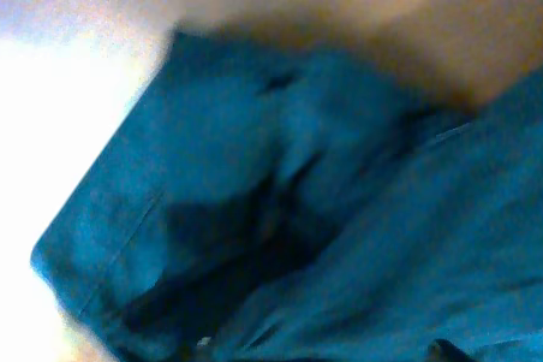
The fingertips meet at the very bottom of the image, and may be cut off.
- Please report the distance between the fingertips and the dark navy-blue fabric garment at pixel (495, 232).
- Around 11.5cm
